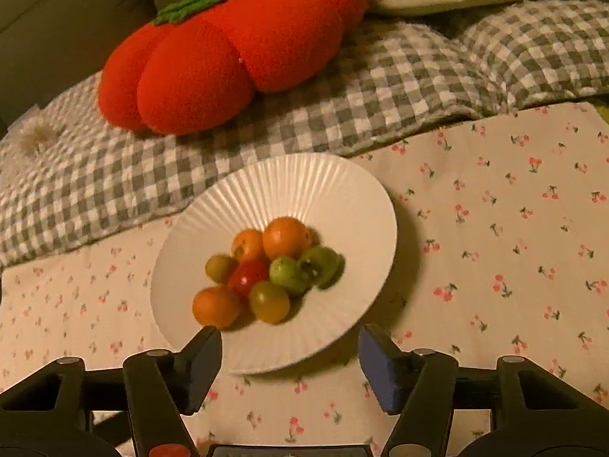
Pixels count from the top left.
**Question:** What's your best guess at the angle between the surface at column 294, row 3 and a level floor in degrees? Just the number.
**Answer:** 32

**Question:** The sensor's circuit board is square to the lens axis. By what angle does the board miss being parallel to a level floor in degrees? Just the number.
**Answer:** 45

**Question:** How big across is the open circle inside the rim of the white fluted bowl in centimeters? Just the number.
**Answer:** 19.9

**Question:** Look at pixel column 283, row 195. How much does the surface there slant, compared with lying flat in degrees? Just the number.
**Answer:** 29

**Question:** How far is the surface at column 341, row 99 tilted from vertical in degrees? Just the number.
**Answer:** 72

